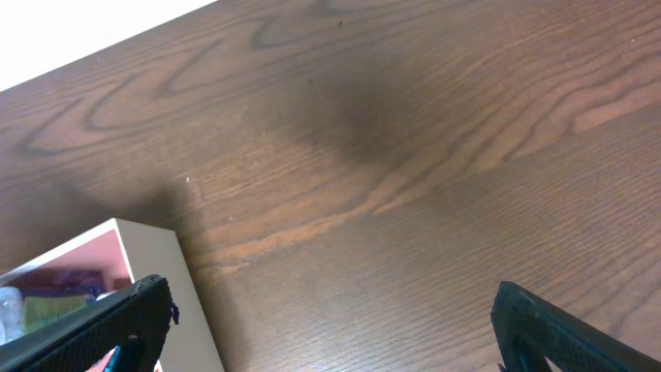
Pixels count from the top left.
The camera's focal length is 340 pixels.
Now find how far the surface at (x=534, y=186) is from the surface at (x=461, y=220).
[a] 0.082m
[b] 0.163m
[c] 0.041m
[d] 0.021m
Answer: a
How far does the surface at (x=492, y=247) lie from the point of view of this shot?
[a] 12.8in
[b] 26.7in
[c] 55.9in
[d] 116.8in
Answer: a
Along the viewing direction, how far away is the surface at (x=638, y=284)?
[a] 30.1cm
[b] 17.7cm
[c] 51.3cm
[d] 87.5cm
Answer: a
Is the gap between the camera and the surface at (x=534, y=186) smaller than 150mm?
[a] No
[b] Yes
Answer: a
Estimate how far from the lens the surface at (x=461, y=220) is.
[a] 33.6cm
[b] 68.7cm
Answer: a
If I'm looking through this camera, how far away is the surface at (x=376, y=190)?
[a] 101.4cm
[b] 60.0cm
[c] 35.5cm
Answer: c
